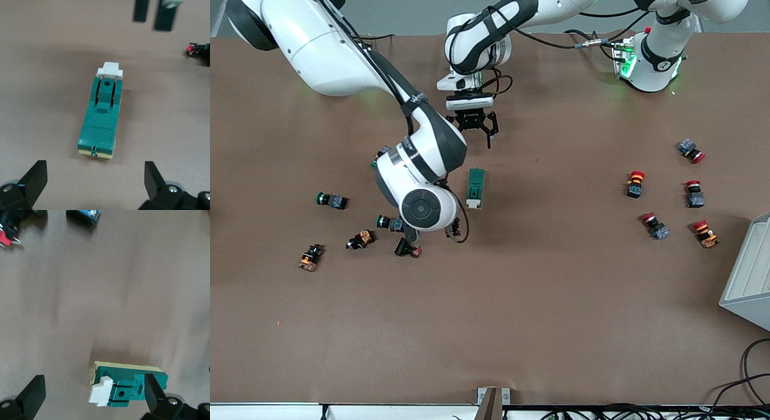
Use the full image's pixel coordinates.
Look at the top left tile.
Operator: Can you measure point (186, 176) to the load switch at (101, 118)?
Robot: 0.129 m.
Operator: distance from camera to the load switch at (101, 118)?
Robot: 0.223 m.
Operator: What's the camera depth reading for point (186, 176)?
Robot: 0.208 m.
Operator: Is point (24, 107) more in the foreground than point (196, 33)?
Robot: Yes.
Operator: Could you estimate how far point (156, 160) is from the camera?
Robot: 0.219 m.
